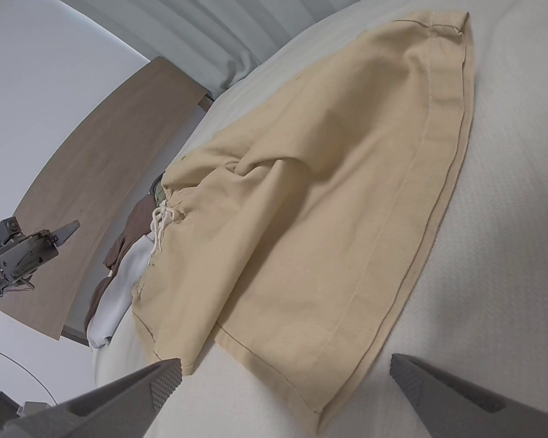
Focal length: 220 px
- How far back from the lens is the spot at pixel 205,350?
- Approximately 14.6 cm
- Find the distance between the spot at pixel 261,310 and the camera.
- Approximately 13.0 cm
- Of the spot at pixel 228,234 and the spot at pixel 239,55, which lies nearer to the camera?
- The spot at pixel 228,234
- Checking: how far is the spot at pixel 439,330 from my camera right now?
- Approximately 6.2 cm
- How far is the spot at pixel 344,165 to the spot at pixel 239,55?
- Approximately 132.1 cm
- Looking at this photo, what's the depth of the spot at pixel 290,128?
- Approximately 13.6 cm
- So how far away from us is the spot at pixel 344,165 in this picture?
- Approximately 14.4 cm
